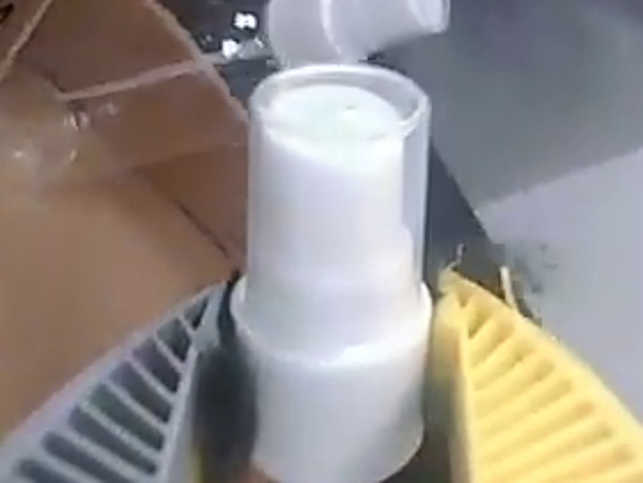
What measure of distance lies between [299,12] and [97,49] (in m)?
0.081

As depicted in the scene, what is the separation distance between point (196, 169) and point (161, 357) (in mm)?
250

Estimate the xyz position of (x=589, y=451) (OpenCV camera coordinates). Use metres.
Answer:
(0.025, 0.020, 0.099)

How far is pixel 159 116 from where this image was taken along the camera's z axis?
308 millimetres

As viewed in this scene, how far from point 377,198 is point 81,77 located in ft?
0.755

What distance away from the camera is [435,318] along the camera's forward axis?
0.123 metres

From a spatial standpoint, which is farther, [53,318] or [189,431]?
[53,318]

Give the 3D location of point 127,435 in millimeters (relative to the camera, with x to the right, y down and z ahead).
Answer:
(-18, 18, 102)

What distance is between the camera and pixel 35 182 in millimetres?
327

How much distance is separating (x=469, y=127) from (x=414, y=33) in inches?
13.14

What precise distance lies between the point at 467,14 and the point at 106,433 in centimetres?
44.2

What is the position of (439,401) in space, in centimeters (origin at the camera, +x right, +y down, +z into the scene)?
(1.4, 1.9, 12.3)

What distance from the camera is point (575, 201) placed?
2.806ft

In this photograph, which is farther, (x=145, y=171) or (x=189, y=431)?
(x=145, y=171)

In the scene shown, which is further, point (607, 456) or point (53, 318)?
point (53, 318)

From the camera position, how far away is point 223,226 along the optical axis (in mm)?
384

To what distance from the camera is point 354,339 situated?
11.8 centimetres

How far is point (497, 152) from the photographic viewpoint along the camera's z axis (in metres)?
0.593

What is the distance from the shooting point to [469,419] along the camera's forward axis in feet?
0.342

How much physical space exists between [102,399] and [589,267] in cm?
78.8

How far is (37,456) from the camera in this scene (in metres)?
0.098
